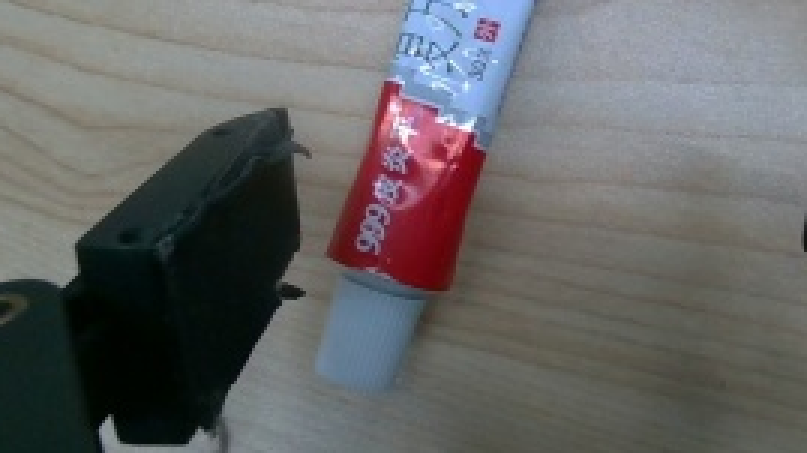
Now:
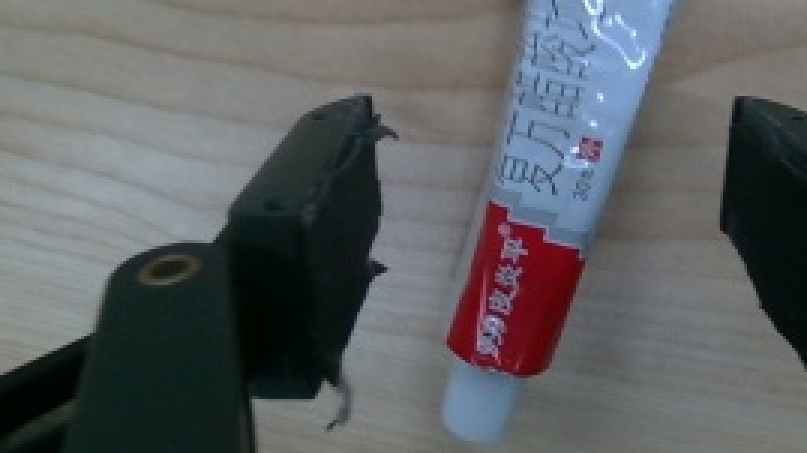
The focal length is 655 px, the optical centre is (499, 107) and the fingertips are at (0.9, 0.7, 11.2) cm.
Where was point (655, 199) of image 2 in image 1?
[570, 137]
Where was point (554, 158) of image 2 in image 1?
[450, 36]
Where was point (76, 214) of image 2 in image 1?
out of view
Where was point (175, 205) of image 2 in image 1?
[65, 124]
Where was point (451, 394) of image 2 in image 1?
[330, 325]
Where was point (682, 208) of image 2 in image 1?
[600, 148]
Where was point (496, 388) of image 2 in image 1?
[382, 307]
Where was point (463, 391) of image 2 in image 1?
[343, 315]
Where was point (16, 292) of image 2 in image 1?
out of view
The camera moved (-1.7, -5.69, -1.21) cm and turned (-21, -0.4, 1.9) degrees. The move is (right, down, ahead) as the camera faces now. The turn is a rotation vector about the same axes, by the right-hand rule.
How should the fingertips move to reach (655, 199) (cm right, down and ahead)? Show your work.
Match in image 1: (570, 137)
Lens distortion: small
Without the rotation = (570, 137) rotated by (21, 0.4, -1.9) degrees = (575, -113)
Parallax in y = -113 − 199 = -312 px
Pixels from centre = -113 − 107 = -220 px
Depth = (focal length × move down − pixels from centre × move ahead) ÷ parallax = (655 × (-5.69) − (-220) × (-1.21)) ÷ (-312) = (-3726.95 − 266.2) ÷ (-312) = -3993.15 ÷ (-312) = 12.8 cm
Right of the camera = (x − centre x) × depth ÷ focal length = (655 − 499) × 12.8 ÷ 655 = 3.0 cm
Down from the camera = (y − centre y) × depth ÷ focal length = (199 − 107) × 12.8 ÷ 655 = 1.8 cm
Offset = (right, down, depth) − fingertips = (3.0, 1.8, 12.8) − (0.9, 0.7, 11.2) = (2.1, 1.1, 1.6) cm
Would closing now pinch that exact spot? maybe
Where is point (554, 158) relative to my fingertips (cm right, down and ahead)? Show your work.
Match in image 1: (450, 36)
Lens distortion: small
Without the rotation = (450, 36) rotated by (21, 0.4, -1.9) degrees = (442, -227)
Parallax in y = -227 − 158 = -385 px
Pixels from centre = -227 − 107 = -334 px
Depth = (focal length × move down − pixels from centre × move ahead) ÷ parallax = (655 × (-5.69) − (-334) × (-1.21)) ÷ (-385) = (-3726.95 − 404.14) ÷ (-385) = -4131.09 ÷ (-385) = 10.7 cm
Right of the camera = (x − centre x) × depth ÷ focal length = (554 − 499) × 10.7 ÷ 655 = 0.9 cm
Down from the camera = (y − centre y) × depth ÷ focal length = (158 − 107) × 10.7 ÷ 655 = 0.8 cm
Offset = (right, down, depth) − fingertips = (0.9, 0.8, 10.7) − (0.9, 0.7, 11.2) = (0.0, 0.1, -0.5) cm
Would closing now pinch that exact spot? yes
